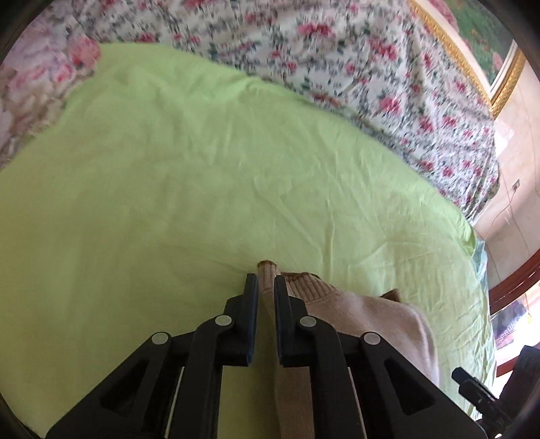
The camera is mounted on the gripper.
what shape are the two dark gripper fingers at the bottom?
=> they're long and narrow with squared-off tips.
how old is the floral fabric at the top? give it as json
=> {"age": null, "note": "can't tell from the photo"}
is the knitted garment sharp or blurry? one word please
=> sharp
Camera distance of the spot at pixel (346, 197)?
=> 32.8cm
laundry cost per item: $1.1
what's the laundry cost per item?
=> it's $1.1 per item.
